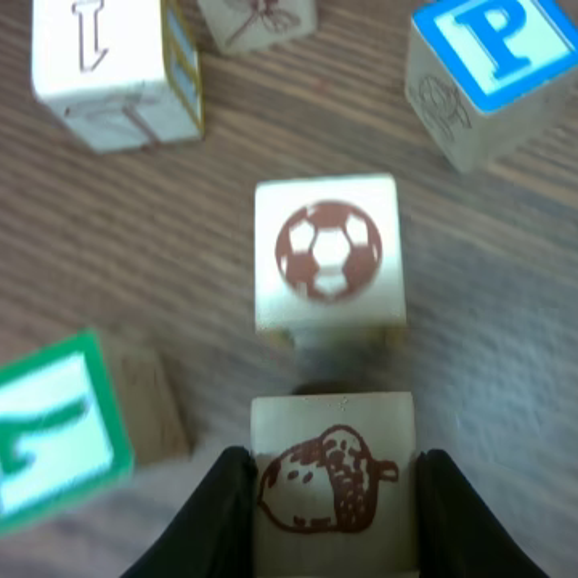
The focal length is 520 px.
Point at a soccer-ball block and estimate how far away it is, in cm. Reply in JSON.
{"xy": [329, 259], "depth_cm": 10.3}
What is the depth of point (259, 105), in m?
0.146
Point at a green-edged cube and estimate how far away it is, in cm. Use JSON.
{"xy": [68, 419], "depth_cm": 9.7}
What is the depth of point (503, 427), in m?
0.123
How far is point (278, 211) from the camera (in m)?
0.106
